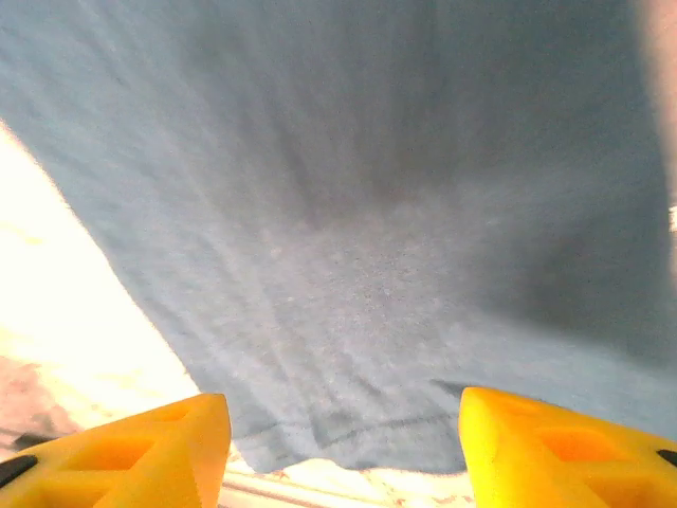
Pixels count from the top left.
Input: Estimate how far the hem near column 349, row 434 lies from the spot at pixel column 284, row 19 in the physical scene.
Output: 0.165 m
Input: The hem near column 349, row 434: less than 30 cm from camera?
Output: Yes
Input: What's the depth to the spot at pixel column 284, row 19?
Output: 0.109 m
